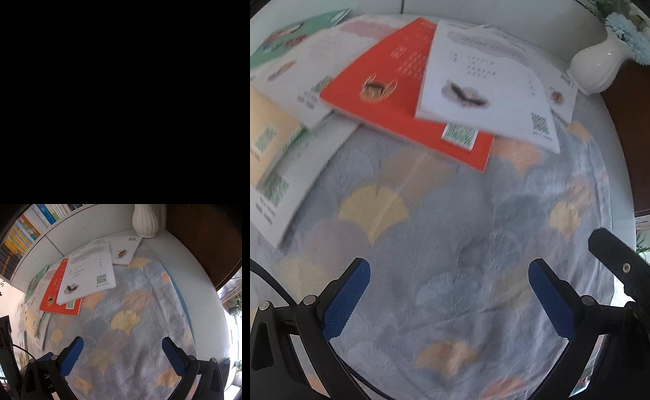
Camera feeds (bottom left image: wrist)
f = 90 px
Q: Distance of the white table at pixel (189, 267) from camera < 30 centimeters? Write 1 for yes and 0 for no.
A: 1
